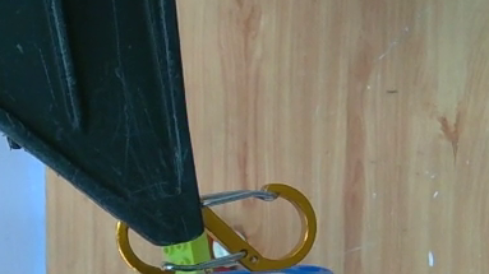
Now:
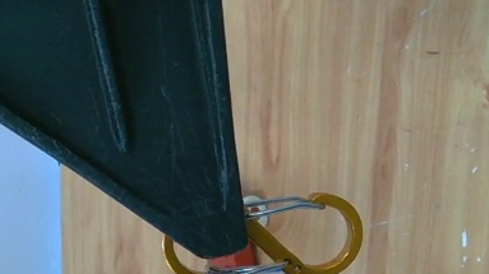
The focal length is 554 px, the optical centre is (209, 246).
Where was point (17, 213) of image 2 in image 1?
[2, 260]
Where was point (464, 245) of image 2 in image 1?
[430, 264]
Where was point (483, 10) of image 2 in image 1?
[433, 53]
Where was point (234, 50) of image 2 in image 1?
[211, 96]
